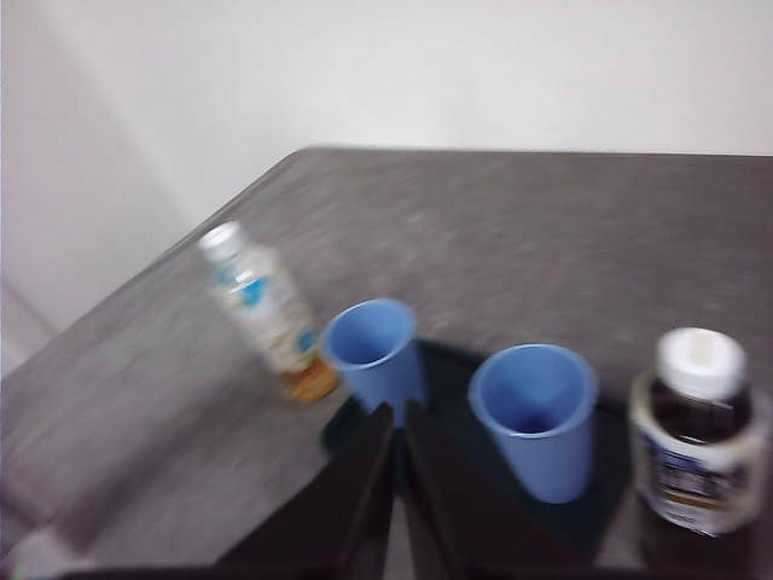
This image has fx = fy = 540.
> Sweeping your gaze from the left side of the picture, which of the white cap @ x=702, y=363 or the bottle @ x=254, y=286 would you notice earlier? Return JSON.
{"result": "the bottle"}
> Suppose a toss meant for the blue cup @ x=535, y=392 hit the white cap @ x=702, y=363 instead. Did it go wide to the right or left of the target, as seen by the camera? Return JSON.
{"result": "right"}
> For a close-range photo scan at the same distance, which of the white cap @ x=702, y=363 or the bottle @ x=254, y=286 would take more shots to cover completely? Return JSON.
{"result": "the bottle"}
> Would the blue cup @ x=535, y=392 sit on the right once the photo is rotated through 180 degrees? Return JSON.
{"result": "no"}
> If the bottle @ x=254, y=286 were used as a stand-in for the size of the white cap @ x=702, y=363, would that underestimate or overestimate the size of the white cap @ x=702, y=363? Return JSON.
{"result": "overestimate"}
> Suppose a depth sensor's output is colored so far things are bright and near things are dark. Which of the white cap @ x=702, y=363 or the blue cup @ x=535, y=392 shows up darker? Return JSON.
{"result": "the white cap"}
